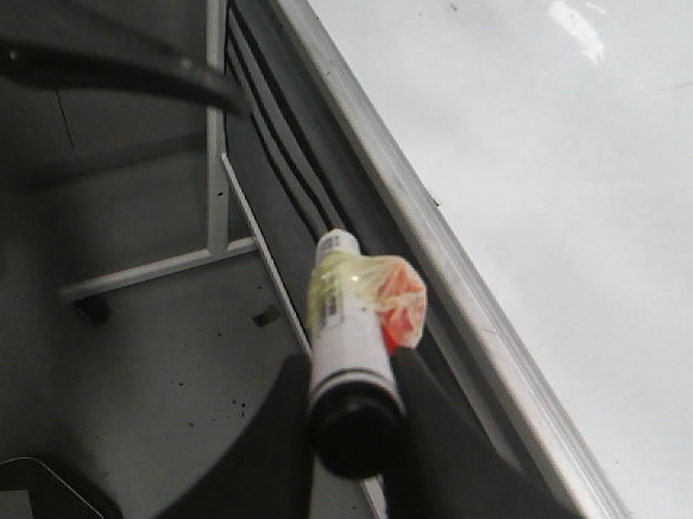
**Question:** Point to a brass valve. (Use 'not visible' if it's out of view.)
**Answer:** not visible

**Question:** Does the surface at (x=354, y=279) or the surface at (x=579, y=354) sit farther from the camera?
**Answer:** The surface at (x=579, y=354).

